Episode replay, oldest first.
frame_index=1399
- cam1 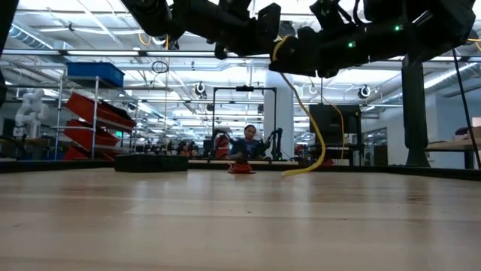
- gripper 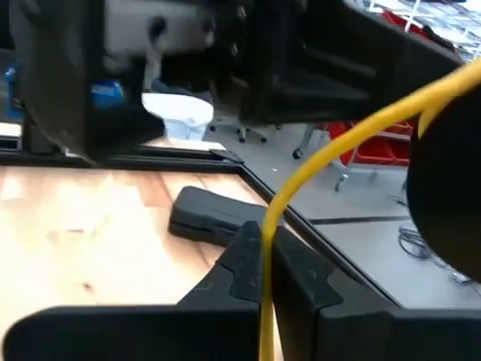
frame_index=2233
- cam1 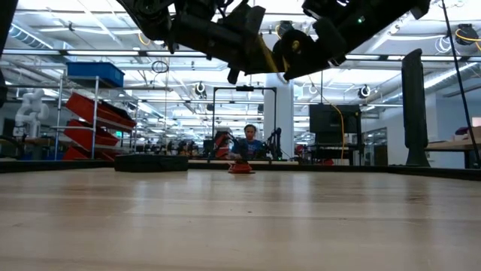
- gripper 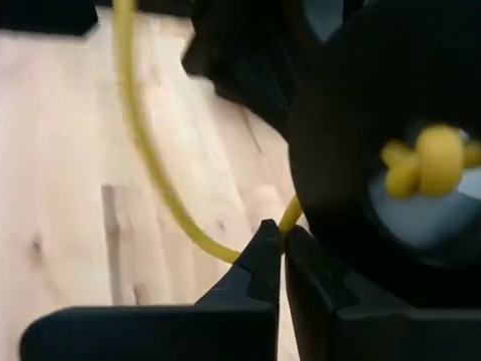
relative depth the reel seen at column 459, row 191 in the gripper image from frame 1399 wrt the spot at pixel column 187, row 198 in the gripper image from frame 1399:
-367 millimetres
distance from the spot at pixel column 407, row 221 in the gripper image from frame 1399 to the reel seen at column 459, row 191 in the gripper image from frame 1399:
3056 millimetres
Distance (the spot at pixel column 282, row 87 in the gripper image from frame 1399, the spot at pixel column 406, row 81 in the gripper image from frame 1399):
39 millimetres
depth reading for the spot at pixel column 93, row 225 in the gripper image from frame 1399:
405 millimetres
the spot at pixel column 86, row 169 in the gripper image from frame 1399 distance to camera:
525 millimetres
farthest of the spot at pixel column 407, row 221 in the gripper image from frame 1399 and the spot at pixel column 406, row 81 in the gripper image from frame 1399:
the spot at pixel column 407, row 221 in the gripper image from frame 1399
